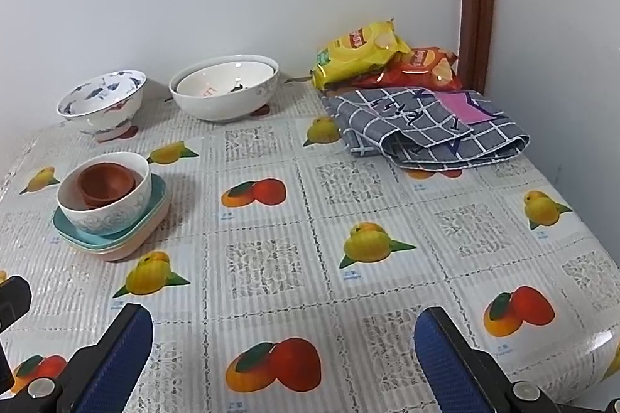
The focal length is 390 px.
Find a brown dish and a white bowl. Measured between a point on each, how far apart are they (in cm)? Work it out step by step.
Brown dish: pixel (103, 183), depth ≈ 46.0 cm
White bowl: pixel (236, 98), depth ≈ 59.7 cm
Gap across the image ≈ 21.1 cm
Depth gap = 59.7 − 46.0 = 13.7 cm
Total distance = √(gap across the image² + depth gap²) = √(21.1² + 13.7²) = 25.2 cm
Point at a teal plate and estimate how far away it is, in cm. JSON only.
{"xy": [93, 243], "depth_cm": 41.5}
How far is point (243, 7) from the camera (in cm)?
67.9
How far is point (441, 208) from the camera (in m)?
0.45
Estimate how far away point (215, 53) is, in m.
0.73
